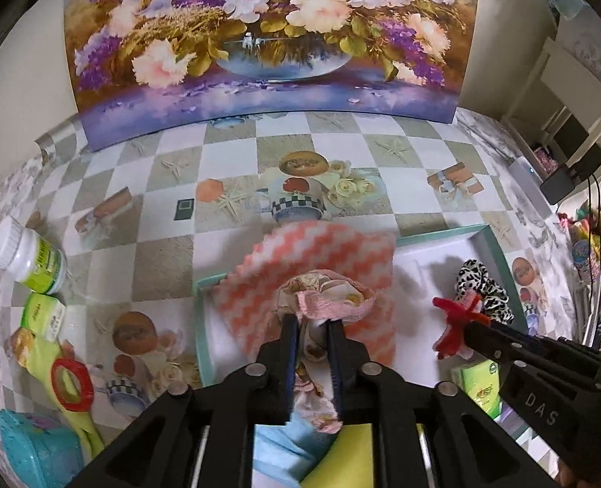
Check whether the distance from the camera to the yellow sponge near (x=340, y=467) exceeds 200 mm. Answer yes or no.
No
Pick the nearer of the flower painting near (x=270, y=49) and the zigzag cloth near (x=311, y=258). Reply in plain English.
The zigzag cloth is closer.
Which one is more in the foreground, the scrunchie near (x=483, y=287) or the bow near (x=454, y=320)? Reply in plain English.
The bow is in front.
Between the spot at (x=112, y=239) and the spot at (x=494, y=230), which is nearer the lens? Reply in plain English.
Closer: the spot at (x=112, y=239)
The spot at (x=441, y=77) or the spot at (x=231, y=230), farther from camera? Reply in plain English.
That would be the spot at (x=441, y=77).
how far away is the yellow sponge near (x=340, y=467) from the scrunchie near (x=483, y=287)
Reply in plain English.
The distance is about 195 mm.
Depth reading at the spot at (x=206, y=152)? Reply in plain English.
Close to 270 mm.
